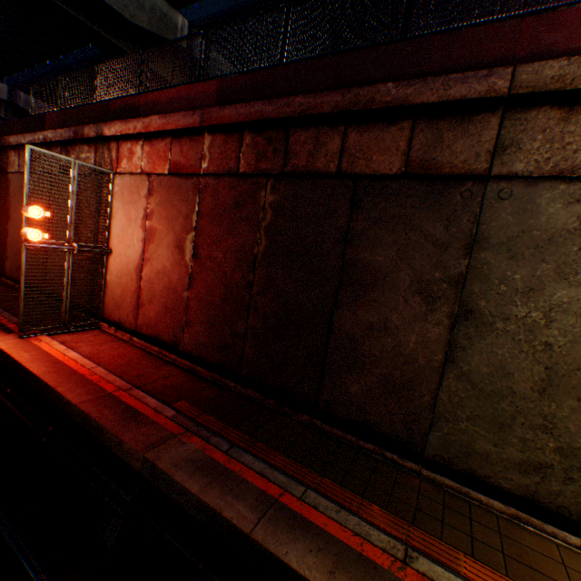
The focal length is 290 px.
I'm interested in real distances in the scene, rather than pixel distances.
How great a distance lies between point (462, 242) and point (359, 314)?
2044 mm

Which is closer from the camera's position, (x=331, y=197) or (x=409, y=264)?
(x=409, y=264)

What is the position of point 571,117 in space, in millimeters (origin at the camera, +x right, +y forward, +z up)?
(3729, 3855, 2295)

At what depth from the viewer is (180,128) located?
7.26 meters

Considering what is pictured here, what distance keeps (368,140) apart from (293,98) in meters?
1.78

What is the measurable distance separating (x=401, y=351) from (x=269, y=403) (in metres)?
3.03

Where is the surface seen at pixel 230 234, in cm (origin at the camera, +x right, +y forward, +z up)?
(-143, 686, 132)

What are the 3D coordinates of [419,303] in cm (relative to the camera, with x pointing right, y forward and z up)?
(217, 488, -22)

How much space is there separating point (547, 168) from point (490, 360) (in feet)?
9.26

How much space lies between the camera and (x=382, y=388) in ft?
17.1

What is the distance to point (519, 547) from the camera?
377 cm

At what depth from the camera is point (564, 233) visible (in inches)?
156

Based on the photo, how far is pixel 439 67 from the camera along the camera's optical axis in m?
4.76

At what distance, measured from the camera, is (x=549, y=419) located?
4.10 m

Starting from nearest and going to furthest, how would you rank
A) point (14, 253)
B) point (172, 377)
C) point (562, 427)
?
point (562, 427), point (172, 377), point (14, 253)

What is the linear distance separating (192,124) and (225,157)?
4.16ft

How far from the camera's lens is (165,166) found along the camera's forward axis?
782 cm

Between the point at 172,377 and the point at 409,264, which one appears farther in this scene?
the point at 172,377

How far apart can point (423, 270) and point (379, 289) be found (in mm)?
790

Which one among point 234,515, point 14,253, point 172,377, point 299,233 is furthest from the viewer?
point 14,253

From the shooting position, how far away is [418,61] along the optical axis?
16.1 feet

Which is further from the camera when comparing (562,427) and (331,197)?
(331,197)

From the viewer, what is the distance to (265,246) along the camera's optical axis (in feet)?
20.9
